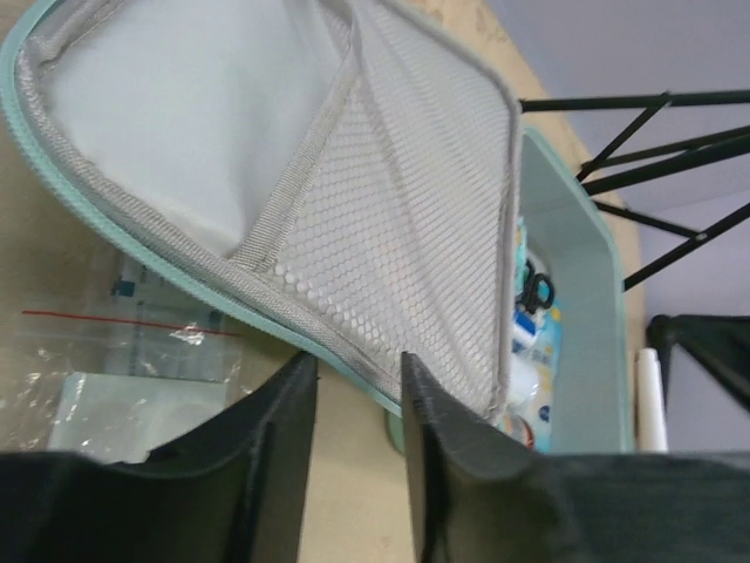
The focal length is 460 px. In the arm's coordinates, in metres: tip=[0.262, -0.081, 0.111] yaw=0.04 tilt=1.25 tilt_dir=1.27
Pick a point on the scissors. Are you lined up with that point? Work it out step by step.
Scissors: at (537, 296)
Going straight down, the gripper lands at: (211, 374)
Gap right in the picture ≈ 0.304 m
Gap up in the picture ≈ 0.087 m
Picture right, in the arm's axes = (cos(yaw), sin(yaw)) = (cos(0.04), sin(0.04)) = (0.999, 0.040)
Picture up, in the arm's axes = (-sin(yaw), cos(yaw)) = (-0.040, 0.999)
Move = gap right * picture right + gap up * picture up = 0.304 * (0.999, 0.040) + 0.087 * (-0.040, 0.999) = (0.300, 0.099) m
Target = tip + move = (0.262, -0.081) + (0.300, 0.099) = (0.562, 0.018) m
Length of the move = sqrt(0.300^2 + 0.099^2) = 0.316 m
Lined up (within 0.02 m)? 0.316 >= 0.02, so no
